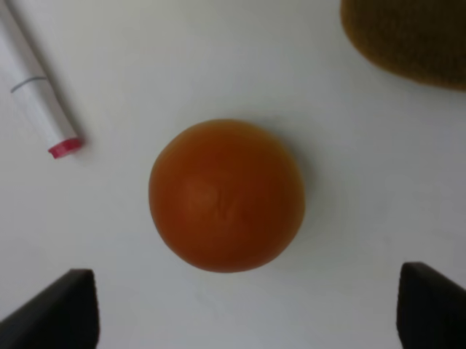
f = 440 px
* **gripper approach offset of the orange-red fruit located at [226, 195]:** 4.6 cm
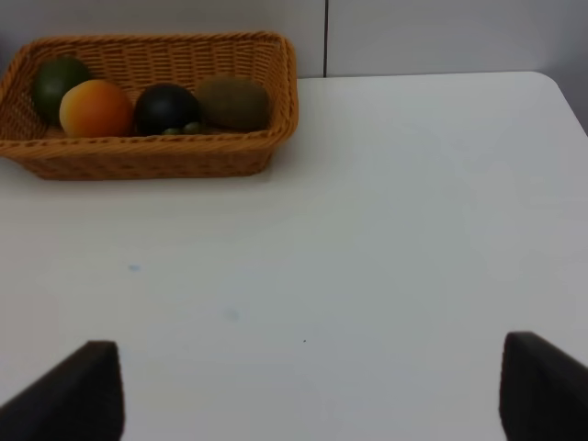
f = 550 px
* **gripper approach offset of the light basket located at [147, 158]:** 39.7 cm
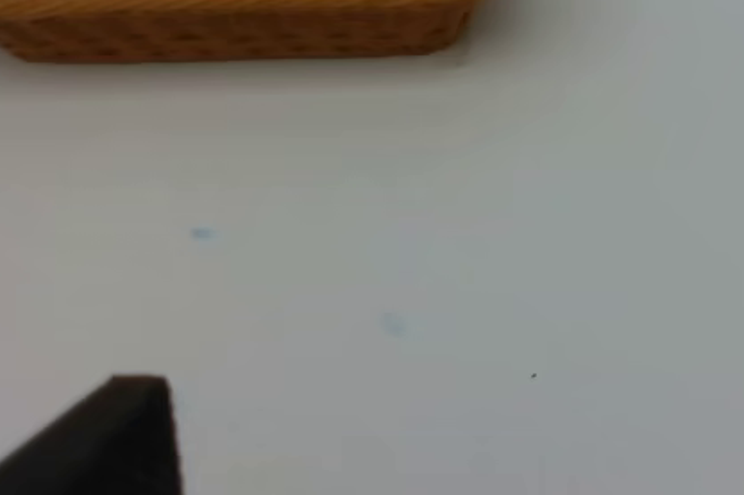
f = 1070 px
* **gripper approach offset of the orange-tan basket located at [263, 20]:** 39.9 cm
